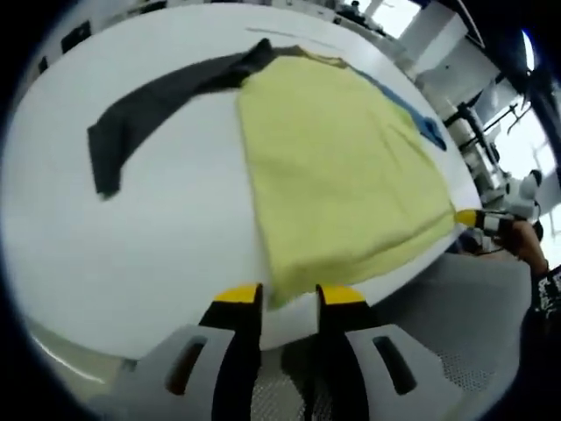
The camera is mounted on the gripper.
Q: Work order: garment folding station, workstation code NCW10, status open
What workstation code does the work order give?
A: The workstation code is NCW10.
Q: What's the range from the camera to the white table seen at (158, 228), in cm? Round it.
A: About 11cm.
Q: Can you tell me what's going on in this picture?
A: A long-sleeved shirt with a yellow body and dark sleeves is spread out on a white table, with a gripper's two yellow-tipped fingers at its near edge and a cluttered room behind.
Q: what is distance of the point at (307, 353) to the camera
Answer in cm. Round it.
A: Looks like 11cm.
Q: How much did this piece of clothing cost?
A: Can't tell from the photo.
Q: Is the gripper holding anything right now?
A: It doesn't appear to be holding anything; its fingers are open near the hem of the garment.
Q: Check the photo: how much farther is the point at (373, 75) than the dark grey sleeve seen at (145, 114), in cm? Round it.
A: Approximately 23cm.
